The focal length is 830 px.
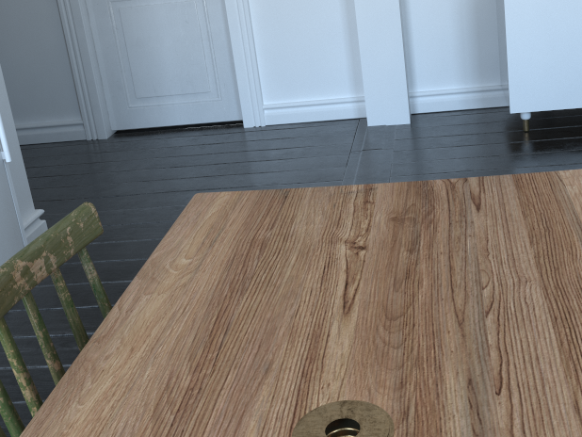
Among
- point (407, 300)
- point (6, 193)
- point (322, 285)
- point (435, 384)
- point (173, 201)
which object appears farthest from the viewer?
point (173, 201)

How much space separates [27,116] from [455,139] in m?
2.47

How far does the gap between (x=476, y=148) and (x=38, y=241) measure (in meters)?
2.88

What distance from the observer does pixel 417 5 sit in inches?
166

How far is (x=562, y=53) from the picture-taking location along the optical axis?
144 inches

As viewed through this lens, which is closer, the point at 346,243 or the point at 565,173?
the point at 346,243

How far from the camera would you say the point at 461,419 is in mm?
860

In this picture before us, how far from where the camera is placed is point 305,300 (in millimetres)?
1138

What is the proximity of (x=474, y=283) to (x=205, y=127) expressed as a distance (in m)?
3.73

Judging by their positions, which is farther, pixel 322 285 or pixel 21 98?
pixel 21 98

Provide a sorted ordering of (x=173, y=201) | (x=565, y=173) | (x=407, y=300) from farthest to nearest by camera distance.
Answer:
(x=173, y=201) → (x=565, y=173) → (x=407, y=300)

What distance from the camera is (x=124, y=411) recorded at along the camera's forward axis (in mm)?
957

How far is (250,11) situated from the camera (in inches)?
172

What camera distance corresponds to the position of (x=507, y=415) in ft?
2.80

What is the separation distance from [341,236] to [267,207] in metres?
0.20

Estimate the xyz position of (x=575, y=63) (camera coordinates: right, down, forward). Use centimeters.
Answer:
(130, -70, 366)

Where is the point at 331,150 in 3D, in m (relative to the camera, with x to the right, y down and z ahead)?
(0.20, -0.33, 4.04)

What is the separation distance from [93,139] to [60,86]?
35 cm

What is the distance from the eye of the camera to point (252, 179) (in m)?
3.79

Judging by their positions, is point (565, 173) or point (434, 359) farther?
point (565, 173)

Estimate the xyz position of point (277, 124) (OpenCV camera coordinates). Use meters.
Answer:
(-0.08, -0.52, 4.58)

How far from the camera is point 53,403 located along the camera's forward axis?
99 cm

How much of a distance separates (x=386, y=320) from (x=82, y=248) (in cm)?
48
